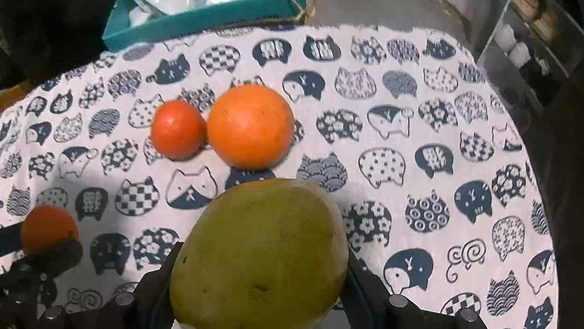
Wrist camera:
1. Along the camera's depth axis, is the tangerine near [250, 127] closer or farther than the large yellow-green round fruit near [262, 265]?
Farther
2. Is a finger opening of 9 cm too small for the tangerine? Yes or no?
No
3. is the tangerine down or up from the large yellow-green round fruit near [262, 265] in the frame
Up
